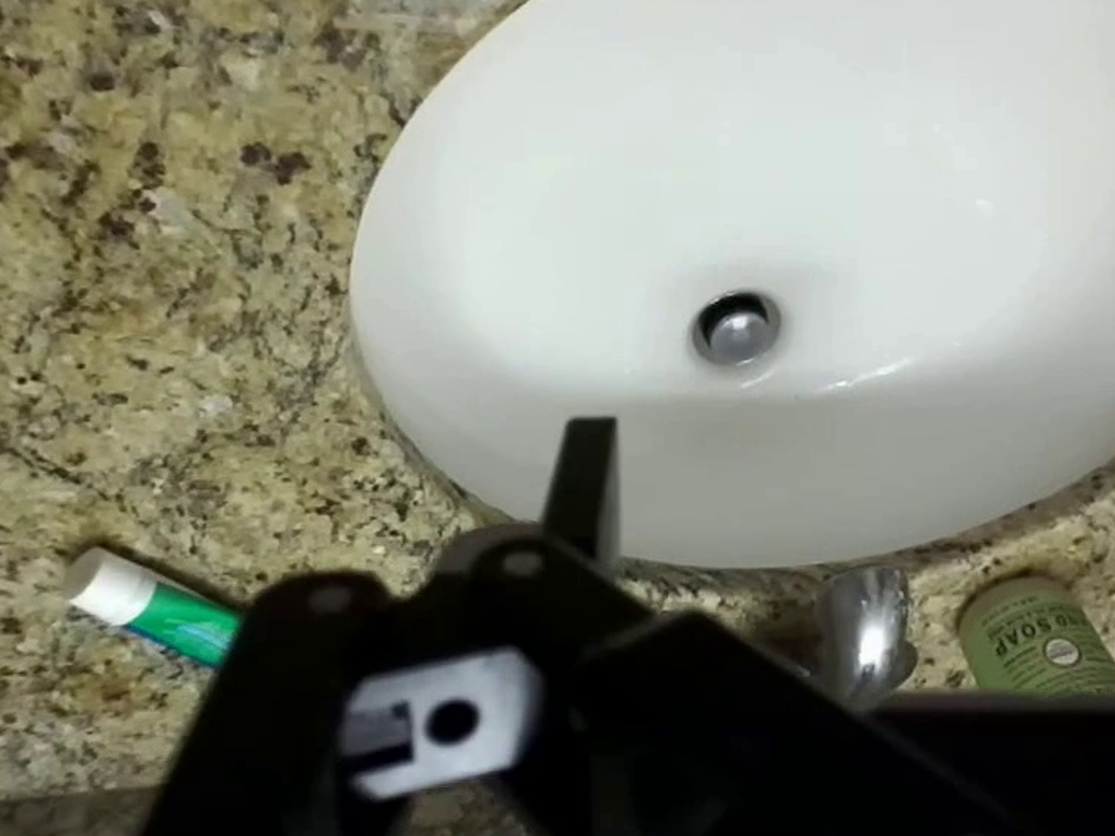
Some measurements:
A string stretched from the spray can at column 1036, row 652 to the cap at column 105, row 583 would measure 41.4 centimetres.
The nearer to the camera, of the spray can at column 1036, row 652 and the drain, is the drain.
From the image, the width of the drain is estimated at 3.5 centimetres.
